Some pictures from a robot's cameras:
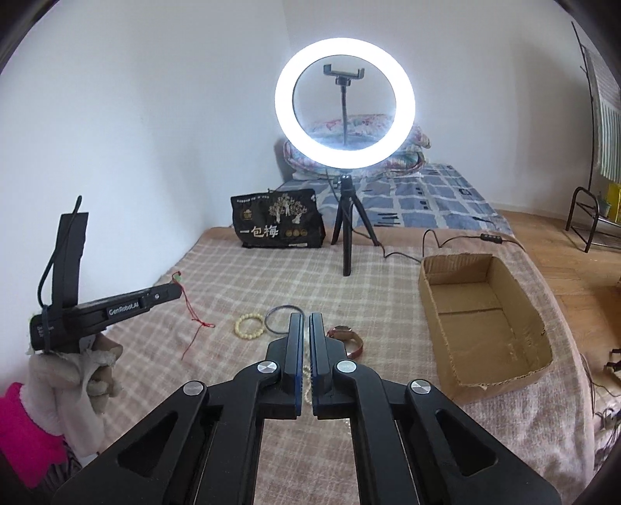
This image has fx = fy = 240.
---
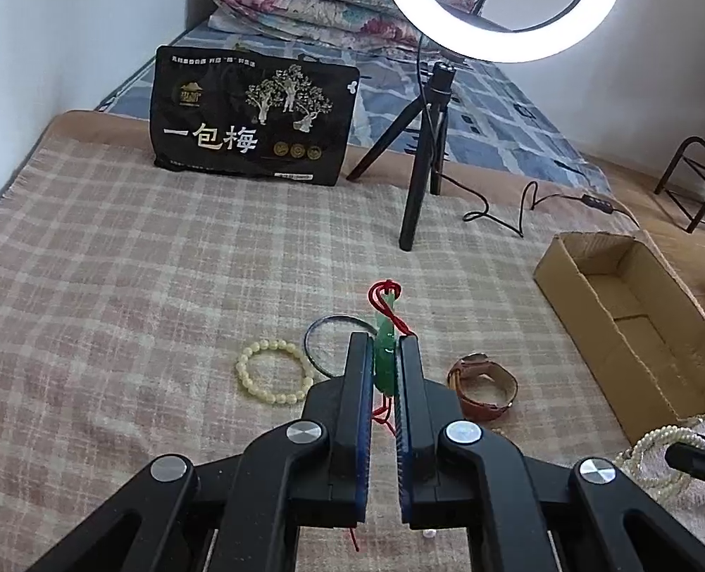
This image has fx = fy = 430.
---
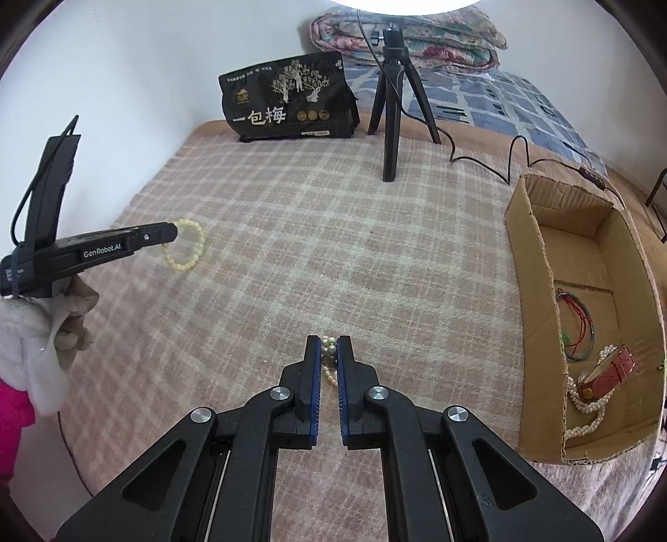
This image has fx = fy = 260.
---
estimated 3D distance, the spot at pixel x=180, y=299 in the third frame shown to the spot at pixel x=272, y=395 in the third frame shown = 227 mm
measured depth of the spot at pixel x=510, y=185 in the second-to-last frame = 638 mm
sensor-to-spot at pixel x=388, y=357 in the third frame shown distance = 185 mm
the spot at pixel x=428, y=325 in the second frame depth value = 397 mm
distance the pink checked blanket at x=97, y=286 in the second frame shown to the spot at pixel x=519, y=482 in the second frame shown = 366 mm
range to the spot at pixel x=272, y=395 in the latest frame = 71 mm
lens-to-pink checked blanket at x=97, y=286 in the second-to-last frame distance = 331 mm
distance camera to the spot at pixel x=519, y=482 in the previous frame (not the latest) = 66 mm
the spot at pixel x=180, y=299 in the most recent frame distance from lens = 247 mm
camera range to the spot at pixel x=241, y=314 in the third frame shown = 227 mm
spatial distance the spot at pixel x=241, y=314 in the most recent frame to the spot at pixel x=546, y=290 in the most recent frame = 255 mm
